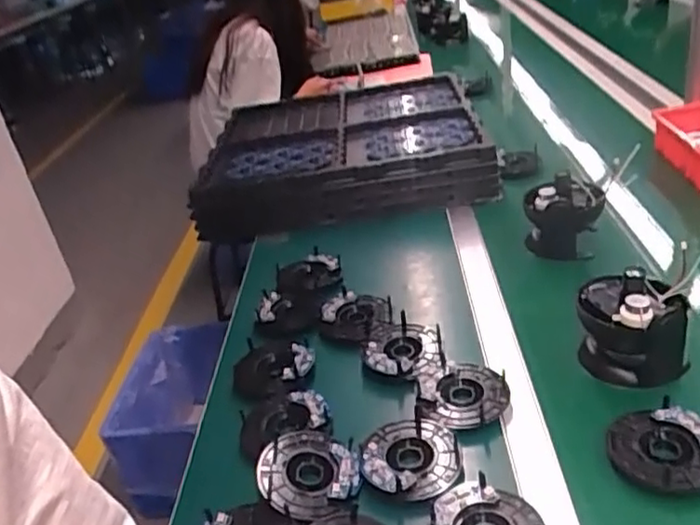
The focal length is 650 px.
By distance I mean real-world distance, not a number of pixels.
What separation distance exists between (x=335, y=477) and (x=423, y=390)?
0.14 meters

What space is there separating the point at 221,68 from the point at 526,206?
3.410 ft

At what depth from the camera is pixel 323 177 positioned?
1222 millimetres

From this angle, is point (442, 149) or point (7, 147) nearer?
point (442, 149)

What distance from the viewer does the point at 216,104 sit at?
1.79 meters

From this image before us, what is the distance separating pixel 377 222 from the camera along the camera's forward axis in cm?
117.0

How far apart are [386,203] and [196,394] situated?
3.310 feet

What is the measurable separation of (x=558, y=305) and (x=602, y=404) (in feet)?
0.49

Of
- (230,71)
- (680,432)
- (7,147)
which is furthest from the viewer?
(7,147)

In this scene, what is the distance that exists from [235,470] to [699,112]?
113.6 centimetres

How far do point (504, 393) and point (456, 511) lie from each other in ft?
0.58

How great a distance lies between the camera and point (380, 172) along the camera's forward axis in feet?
3.86

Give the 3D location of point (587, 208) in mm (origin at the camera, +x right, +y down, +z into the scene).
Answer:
(365, -84, 995)

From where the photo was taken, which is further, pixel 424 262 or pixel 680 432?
pixel 424 262

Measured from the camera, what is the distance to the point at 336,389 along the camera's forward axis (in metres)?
0.85

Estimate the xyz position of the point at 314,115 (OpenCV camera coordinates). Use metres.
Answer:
(-0.082, -0.337, 1.492)

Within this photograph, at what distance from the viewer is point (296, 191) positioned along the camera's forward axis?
1232mm

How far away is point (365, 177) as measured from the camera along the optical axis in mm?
1175

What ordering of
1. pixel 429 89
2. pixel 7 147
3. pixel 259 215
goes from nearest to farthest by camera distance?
pixel 259 215 < pixel 429 89 < pixel 7 147

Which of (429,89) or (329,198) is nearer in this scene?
(329,198)

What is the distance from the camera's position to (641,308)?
2.243 ft

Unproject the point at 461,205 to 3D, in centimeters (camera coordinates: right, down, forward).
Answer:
(19.9, -10.3, 116.1)

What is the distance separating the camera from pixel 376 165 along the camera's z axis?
1.21 m
